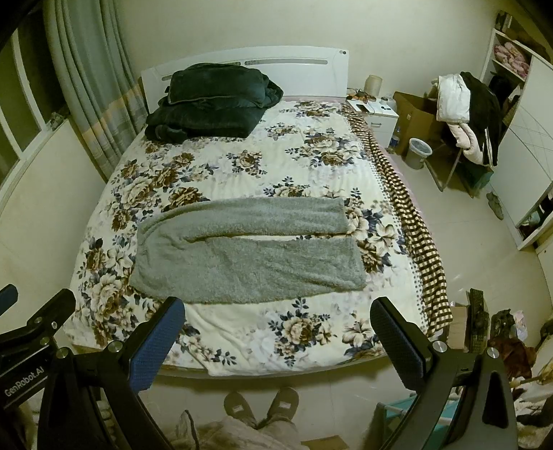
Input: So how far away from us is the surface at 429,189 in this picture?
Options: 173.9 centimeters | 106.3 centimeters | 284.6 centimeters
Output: 173.9 centimeters
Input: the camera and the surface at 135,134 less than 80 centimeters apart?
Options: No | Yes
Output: No
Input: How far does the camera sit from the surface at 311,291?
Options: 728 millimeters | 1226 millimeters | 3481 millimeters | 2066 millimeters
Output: 728 millimeters
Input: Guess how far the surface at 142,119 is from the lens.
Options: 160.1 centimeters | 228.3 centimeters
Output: 160.1 centimeters
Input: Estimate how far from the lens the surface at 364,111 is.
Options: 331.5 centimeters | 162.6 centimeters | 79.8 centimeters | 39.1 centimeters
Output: 162.6 centimeters
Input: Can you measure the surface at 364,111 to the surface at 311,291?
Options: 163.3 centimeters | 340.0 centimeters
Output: 163.3 centimeters
